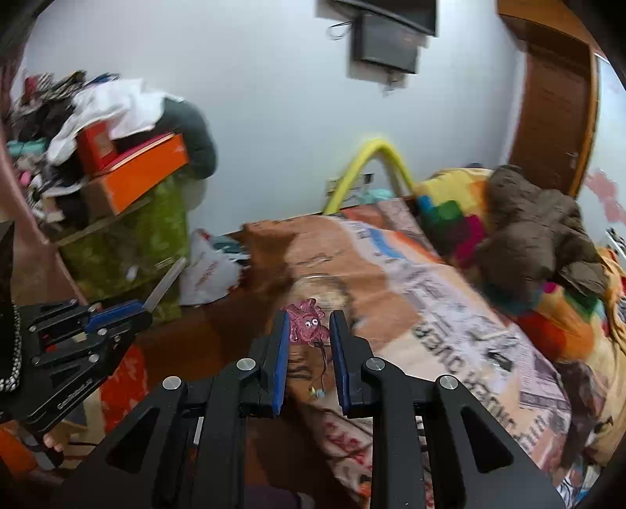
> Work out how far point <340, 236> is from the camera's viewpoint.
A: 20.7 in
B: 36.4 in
A
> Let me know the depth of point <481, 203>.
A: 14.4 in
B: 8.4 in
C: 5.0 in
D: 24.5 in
D
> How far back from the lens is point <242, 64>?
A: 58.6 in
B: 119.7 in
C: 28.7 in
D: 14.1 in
C
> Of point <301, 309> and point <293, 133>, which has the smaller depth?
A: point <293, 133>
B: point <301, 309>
B
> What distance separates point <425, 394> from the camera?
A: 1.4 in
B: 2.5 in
B
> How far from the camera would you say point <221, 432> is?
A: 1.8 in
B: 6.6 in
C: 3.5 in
A
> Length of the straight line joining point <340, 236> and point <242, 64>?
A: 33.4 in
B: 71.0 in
A
